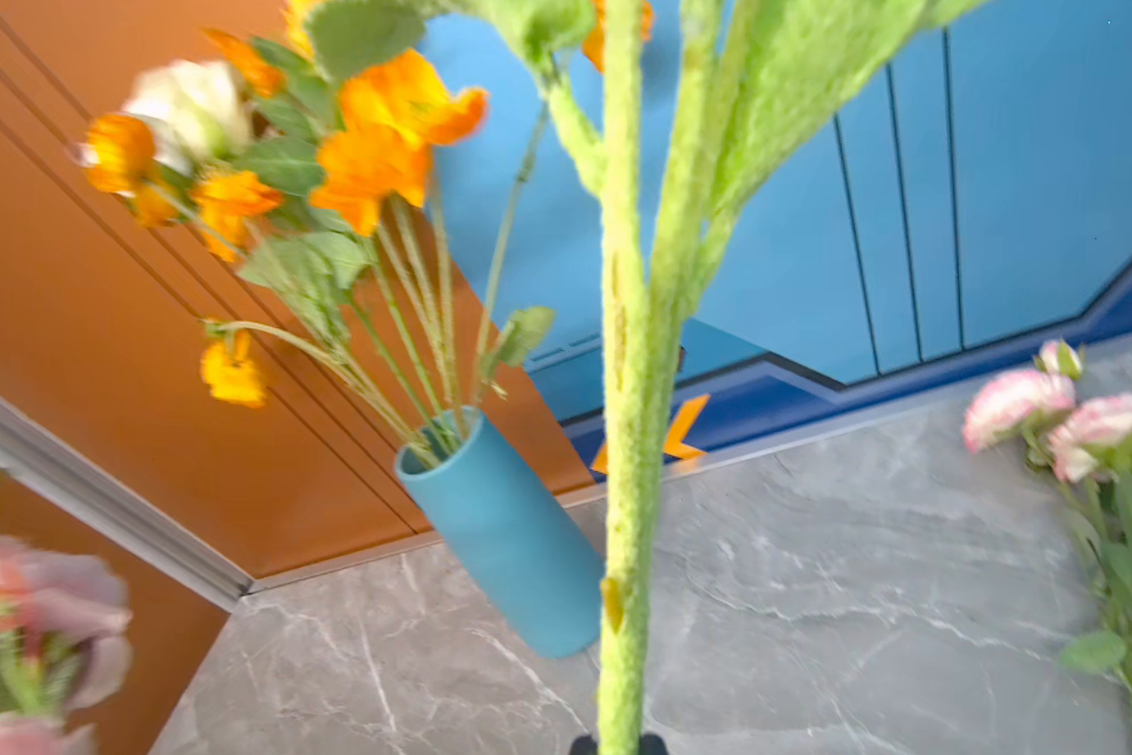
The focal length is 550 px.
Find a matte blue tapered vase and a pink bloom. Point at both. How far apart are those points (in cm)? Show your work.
Matte blue tapered vase: at (521, 548), depth ≈ 41.2 cm
Pink bloom: at (1025, 394), depth ≈ 39.8 cm
Offset in the image plane ≈ 38.1 cm
Depth offset = 41.2 - 39.8 = 1.4 cm
Distance = sqrt(offset in the image plane^2 + depth offset^2) = sqrt(38.1^2 + 1.4^2) = 38.1 cm
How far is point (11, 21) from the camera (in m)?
0.394
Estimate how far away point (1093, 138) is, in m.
0.393
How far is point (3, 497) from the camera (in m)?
0.653
